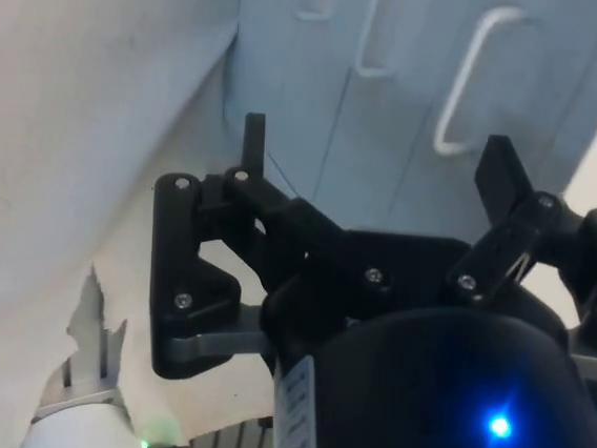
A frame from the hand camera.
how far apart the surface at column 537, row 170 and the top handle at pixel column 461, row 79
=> Around 0.054 m.
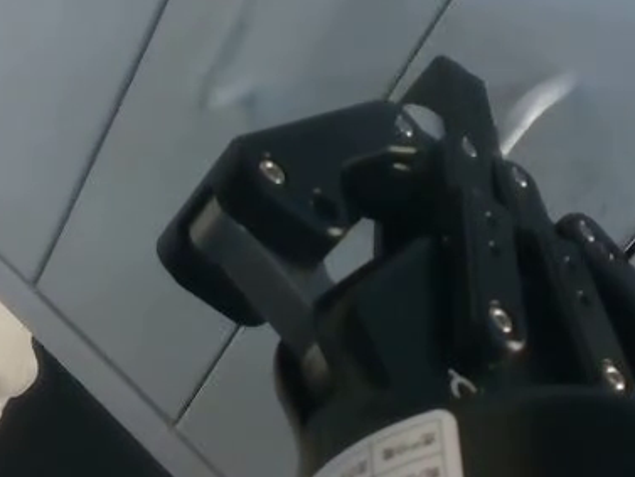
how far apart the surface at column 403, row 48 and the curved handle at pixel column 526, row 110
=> Around 0.040 m.
